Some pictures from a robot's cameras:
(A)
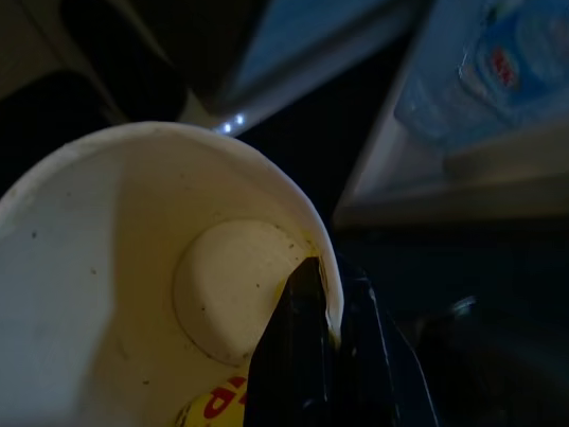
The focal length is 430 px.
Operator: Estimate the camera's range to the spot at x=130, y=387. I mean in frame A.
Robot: Depth: 12.3 cm.
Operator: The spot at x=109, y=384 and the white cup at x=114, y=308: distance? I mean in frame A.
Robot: It comes to 2.2 cm.
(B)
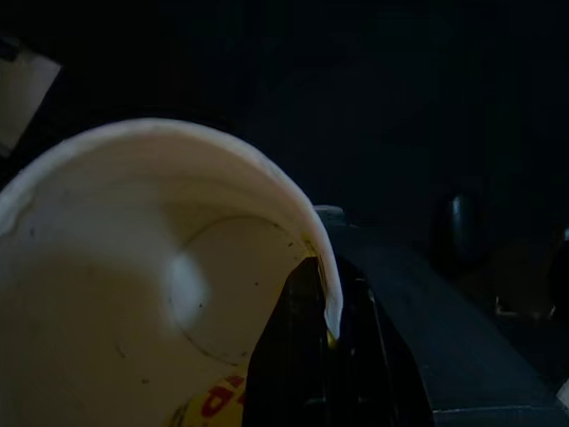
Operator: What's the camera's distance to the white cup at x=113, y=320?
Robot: I'd estimate 13.0 cm.
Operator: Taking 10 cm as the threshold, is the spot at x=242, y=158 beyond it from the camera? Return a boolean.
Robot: false
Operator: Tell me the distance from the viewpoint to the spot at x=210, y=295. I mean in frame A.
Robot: It's about 14.7 cm away.
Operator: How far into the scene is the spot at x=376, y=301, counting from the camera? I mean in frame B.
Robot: Around 7.9 cm.
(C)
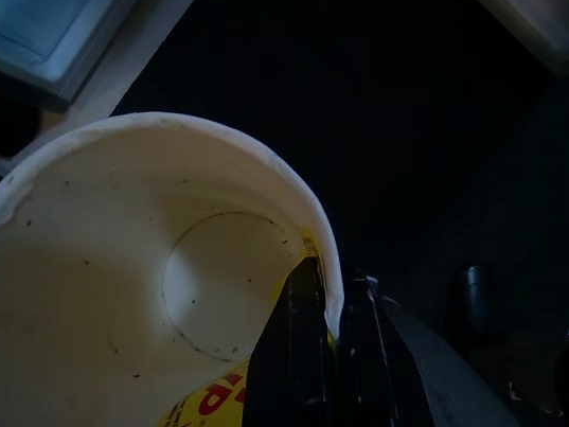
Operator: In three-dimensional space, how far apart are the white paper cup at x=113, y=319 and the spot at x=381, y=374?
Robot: Straight line: 9.5 cm.
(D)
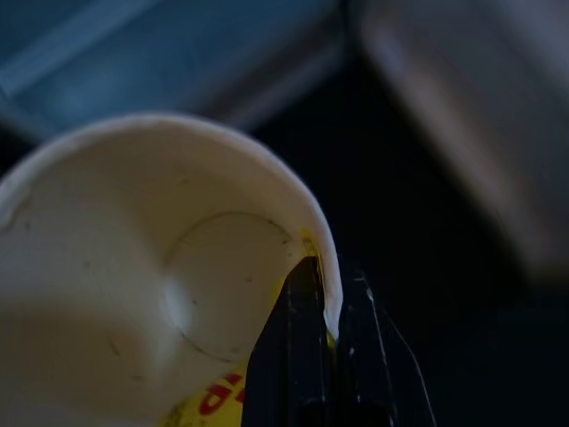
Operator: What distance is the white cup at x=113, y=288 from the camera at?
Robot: It's roughly 13.1 cm from the lens.
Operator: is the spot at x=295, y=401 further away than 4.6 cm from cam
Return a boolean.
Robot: true
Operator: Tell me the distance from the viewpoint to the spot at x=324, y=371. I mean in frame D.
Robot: It's roughly 6.8 cm from the lens.
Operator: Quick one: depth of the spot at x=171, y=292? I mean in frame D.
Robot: 14.7 cm or so.
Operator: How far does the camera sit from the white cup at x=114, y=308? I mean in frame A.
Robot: It's about 13.0 cm away.
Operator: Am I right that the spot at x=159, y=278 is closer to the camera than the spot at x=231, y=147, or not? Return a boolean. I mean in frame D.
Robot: false
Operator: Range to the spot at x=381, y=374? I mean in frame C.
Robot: Looks like 6.6 cm.
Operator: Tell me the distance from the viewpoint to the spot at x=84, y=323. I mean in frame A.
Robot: 11.7 cm from the camera.
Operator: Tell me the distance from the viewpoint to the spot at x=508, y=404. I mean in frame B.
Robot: Estimated at 11.2 cm.
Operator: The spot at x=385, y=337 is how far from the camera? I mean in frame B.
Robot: Roughly 7.3 cm from the viewpoint.
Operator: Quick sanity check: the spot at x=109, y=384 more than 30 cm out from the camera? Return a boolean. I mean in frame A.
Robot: false
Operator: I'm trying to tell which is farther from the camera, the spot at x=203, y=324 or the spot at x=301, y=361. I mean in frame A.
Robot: Probably the spot at x=203, y=324.
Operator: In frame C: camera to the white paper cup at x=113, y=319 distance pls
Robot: 13.3 cm or so.
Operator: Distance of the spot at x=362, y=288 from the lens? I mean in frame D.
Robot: Close to 8.0 cm.
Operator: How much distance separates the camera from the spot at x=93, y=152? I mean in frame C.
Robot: About 8.0 cm from the camera.
